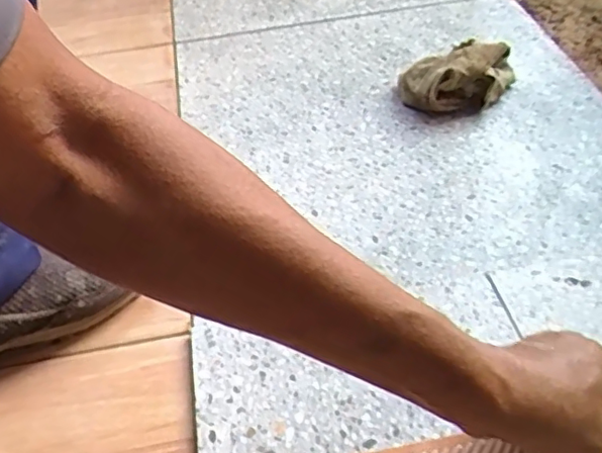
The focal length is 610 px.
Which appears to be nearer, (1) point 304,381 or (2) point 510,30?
(1) point 304,381

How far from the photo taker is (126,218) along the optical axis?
286 millimetres

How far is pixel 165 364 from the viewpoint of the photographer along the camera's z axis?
50.1 centimetres

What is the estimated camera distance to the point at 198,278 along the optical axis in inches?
12.08

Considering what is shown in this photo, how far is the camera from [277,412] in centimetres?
45.6

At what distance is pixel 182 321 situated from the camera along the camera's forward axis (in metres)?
0.52

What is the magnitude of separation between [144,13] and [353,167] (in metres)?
0.49

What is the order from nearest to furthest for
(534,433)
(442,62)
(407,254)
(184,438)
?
(534,433)
(184,438)
(407,254)
(442,62)

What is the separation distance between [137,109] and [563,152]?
526mm

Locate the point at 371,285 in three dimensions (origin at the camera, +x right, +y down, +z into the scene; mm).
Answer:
(36, 30, 313)

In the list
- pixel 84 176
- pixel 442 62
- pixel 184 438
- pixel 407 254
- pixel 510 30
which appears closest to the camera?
pixel 84 176

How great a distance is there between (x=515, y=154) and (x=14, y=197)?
0.54m

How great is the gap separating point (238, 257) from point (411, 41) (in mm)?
623

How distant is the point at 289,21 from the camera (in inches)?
34.73

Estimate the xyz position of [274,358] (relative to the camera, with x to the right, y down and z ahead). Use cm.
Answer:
(-2.1, 10.6, 48.7)

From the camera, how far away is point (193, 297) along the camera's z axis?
315 mm

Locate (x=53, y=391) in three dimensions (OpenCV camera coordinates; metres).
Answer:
(-0.199, 0.132, 0.487)

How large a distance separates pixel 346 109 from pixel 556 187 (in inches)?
9.90

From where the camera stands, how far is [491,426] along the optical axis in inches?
12.65

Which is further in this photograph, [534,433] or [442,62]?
[442,62]

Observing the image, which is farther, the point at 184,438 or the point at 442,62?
the point at 442,62

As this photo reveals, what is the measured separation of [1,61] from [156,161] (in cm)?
7.8

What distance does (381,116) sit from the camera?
28.40 inches
